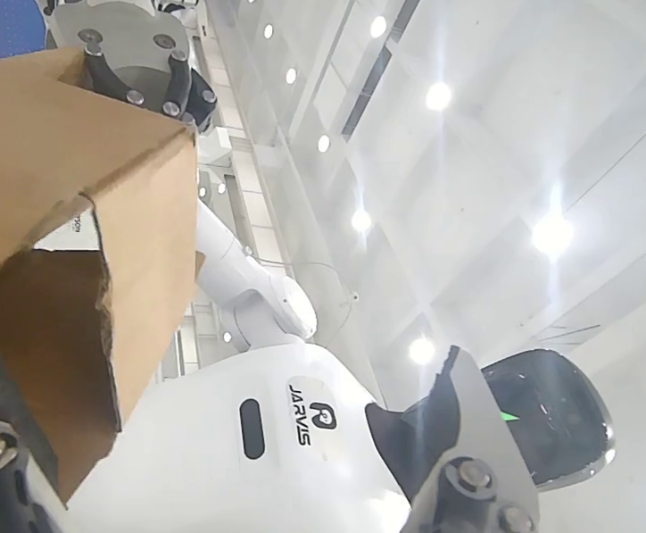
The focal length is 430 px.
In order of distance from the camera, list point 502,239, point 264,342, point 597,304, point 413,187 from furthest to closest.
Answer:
point 413,187 > point 502,239 > point 597,304 > point 264,342

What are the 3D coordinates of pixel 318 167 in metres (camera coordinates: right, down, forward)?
(-0.088, -1.384, 6.402)

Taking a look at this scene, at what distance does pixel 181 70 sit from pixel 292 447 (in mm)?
352

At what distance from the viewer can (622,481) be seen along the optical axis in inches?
132.74

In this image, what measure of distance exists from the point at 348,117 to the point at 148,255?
20.138 feet

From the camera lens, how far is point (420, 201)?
5.277 meters

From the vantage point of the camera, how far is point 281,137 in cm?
681.8

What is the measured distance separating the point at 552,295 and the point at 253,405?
14.603ft

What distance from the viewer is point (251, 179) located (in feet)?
21.831

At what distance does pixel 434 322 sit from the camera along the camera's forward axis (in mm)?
4955

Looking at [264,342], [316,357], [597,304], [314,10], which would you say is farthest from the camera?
[314,10]

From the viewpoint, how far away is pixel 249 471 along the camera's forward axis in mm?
413

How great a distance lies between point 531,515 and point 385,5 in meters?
6.199

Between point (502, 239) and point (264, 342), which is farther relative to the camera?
point (502, 239)

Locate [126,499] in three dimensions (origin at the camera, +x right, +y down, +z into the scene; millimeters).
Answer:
(-198, 238, 381)

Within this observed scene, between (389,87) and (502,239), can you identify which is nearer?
(502,239)

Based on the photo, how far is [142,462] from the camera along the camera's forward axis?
404 millimetres

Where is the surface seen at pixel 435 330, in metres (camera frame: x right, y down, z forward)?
(1.220, 0.710, 4.938)

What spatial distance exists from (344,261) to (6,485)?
19.231ft

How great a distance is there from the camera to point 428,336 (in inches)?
196.13

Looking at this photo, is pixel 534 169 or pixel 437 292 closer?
pixel 534 169

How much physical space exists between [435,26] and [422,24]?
19.4cm

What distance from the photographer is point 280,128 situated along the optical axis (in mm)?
6884
